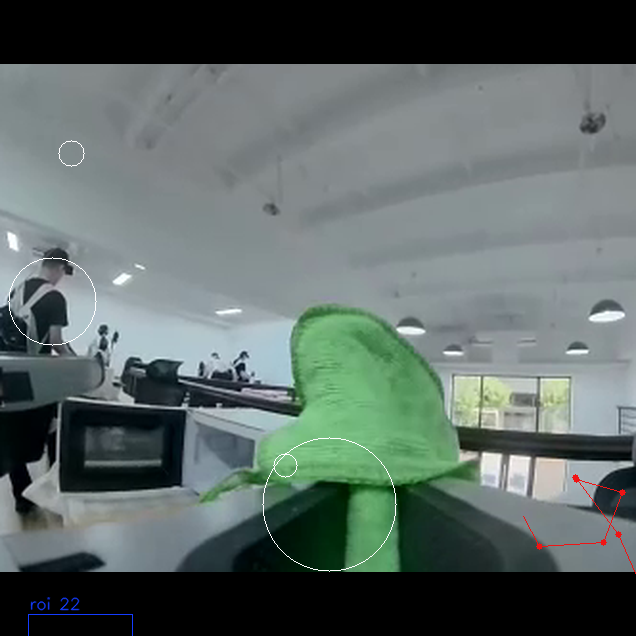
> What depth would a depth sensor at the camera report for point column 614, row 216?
7.8 ft
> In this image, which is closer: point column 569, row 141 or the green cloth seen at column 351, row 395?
the green cloth seen at column 351, row 395
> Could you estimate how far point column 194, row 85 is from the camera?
7.0 ft
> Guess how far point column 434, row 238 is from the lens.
13.3 ft
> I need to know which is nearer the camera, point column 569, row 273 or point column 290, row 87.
point column 290, row 87
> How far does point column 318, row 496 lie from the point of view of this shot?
0.3 ft
